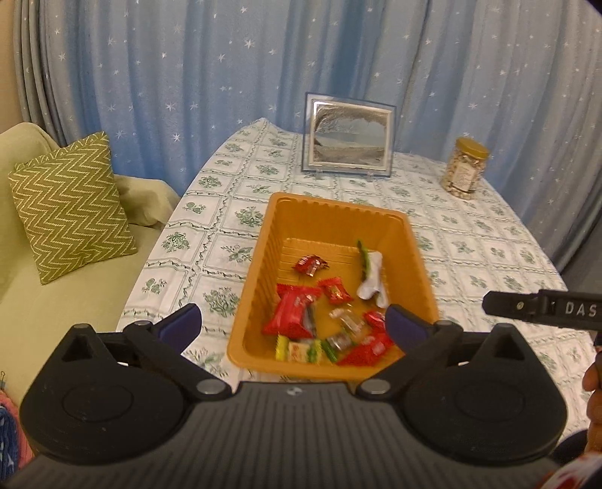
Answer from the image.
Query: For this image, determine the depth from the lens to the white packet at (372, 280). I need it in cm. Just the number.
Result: 35.7
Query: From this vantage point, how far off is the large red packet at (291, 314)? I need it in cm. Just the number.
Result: 27.5
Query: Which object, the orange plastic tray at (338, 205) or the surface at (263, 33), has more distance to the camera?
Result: surface at (263, 33)
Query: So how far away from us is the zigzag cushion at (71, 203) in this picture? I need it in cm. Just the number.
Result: 63.7
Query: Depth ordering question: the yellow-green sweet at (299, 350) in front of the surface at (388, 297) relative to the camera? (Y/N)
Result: Y
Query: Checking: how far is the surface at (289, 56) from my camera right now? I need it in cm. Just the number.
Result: 69.7
